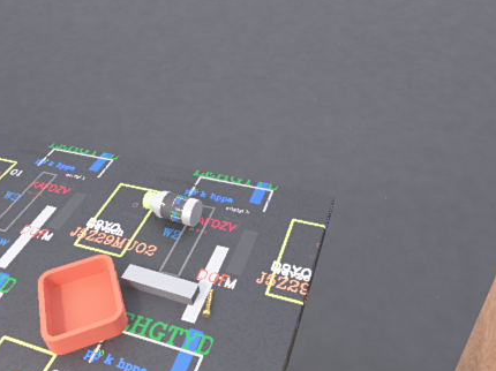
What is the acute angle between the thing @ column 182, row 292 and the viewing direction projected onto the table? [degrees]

roughly 68°

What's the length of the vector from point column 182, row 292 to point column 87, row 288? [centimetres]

roughly 15.7 centimetres

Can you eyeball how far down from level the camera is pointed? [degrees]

roughly 42°

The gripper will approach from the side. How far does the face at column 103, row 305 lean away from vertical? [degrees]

roughly 90°

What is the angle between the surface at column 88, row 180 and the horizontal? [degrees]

roughly 0°

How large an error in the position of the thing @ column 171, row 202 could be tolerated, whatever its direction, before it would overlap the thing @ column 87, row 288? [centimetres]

roughly 11.8 centimetres

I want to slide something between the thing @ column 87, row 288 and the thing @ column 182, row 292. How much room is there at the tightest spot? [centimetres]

roughly 0.7 centimetres

